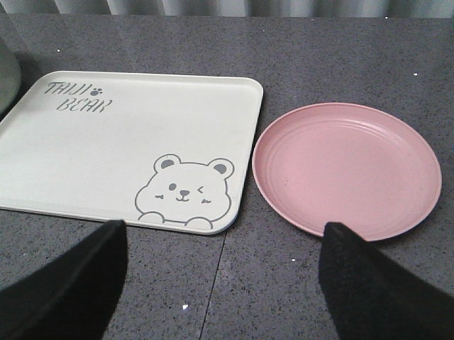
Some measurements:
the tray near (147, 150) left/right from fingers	4.0 in to the left
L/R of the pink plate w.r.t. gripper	Right
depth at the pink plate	16.4 in
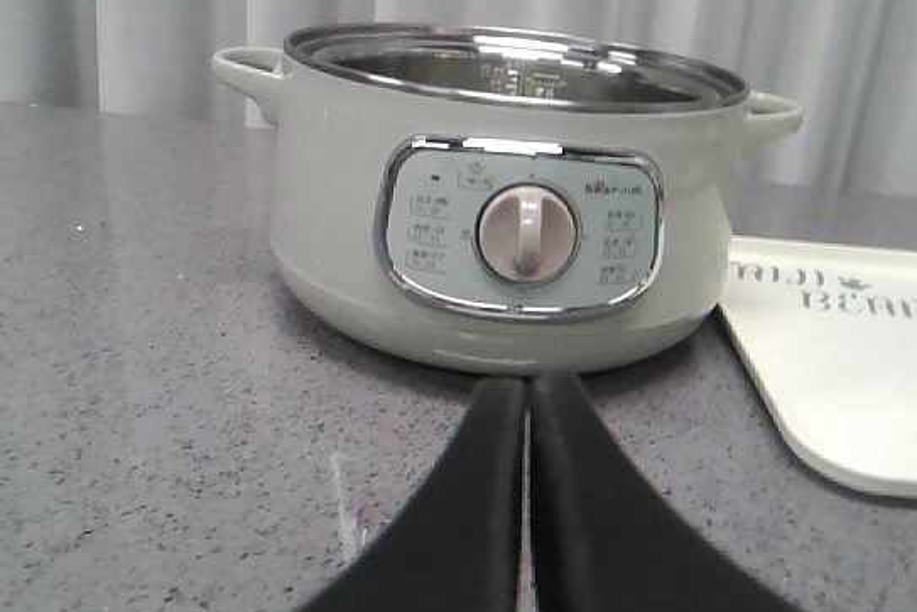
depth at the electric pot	12.8 in
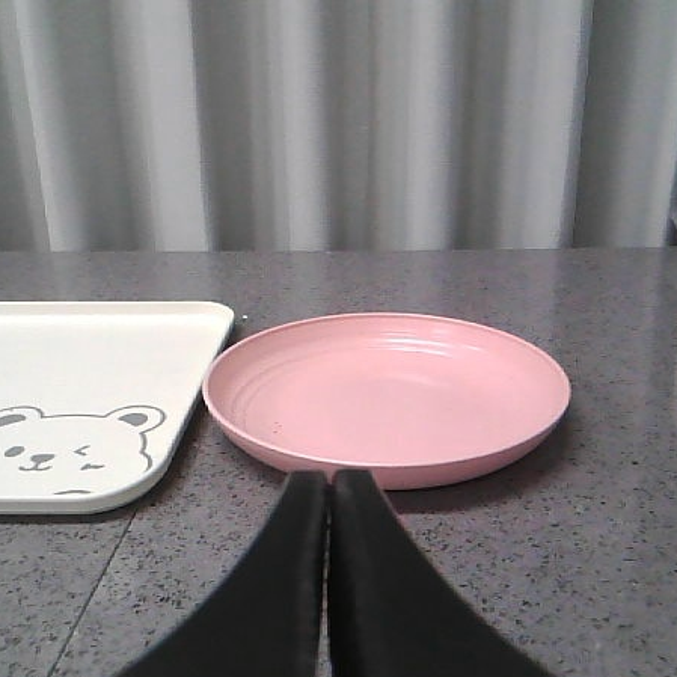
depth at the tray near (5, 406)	17.1 in
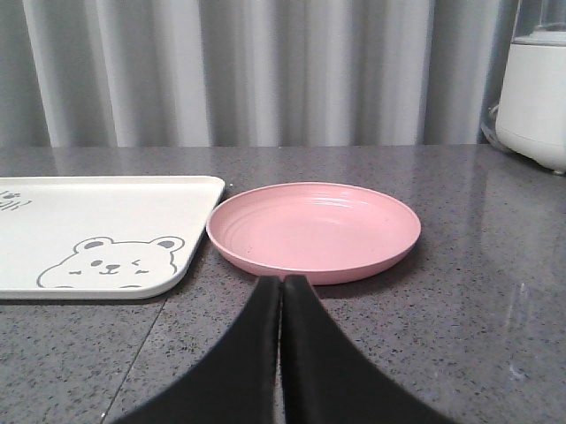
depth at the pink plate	16.9 in
